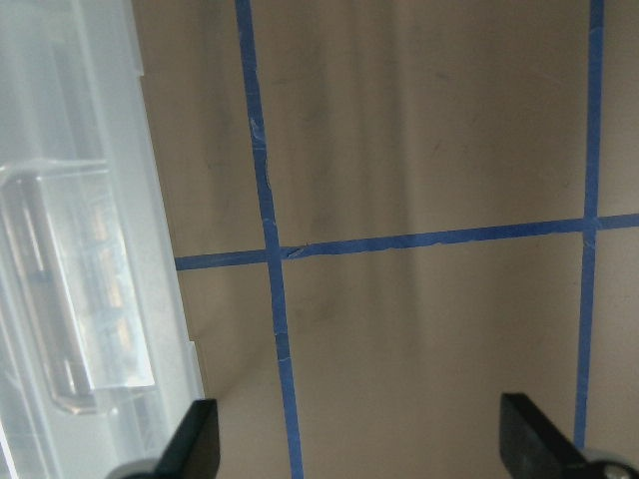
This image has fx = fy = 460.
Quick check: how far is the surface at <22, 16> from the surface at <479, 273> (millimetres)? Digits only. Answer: 358
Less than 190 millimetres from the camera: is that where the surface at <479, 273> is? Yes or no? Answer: No.
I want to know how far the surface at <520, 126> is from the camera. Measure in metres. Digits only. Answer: 0.326
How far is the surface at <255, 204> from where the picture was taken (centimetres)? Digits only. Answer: 33.1
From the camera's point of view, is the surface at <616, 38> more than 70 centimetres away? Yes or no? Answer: No.
